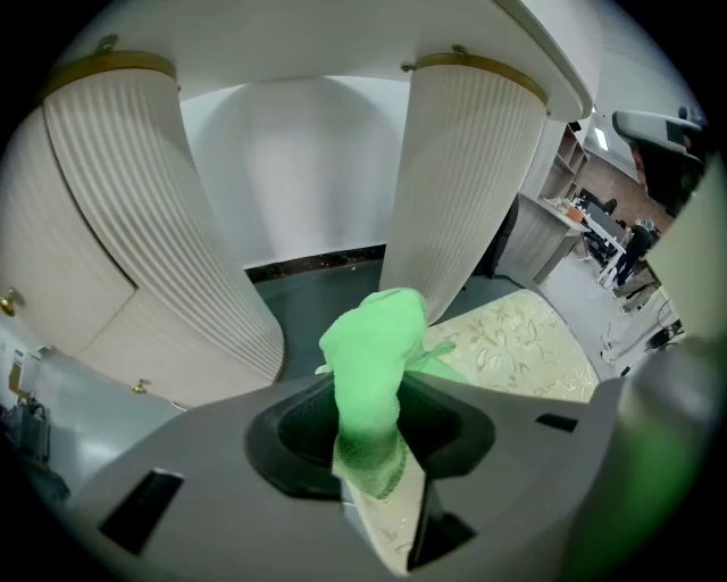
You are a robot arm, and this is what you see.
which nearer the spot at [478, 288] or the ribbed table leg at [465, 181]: ribbed table leg at [465, 181]
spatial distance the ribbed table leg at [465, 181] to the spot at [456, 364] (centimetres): 29.5
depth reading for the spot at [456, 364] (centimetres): 13.2
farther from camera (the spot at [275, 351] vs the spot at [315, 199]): spot at [315, 199]
